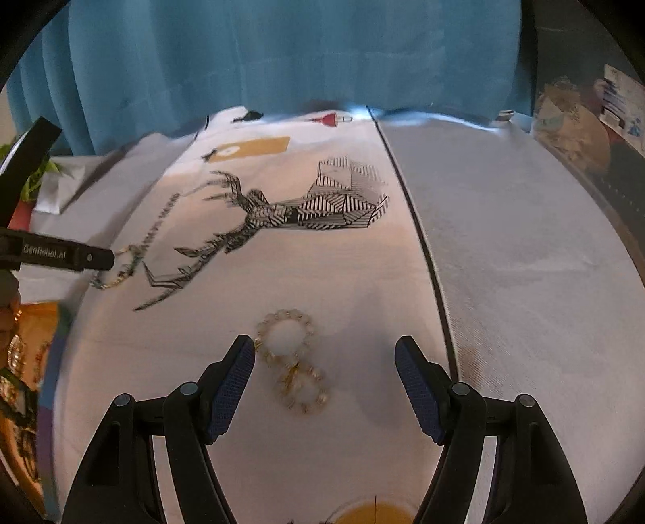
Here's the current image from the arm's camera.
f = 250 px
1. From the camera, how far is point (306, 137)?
The camera is 12.1 inches from point (306, 137).
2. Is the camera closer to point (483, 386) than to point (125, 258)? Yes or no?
yes
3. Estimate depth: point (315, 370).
4.9 inches, roughly.
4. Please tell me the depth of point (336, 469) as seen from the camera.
The camera is 3.6 inches from point (336, 469).
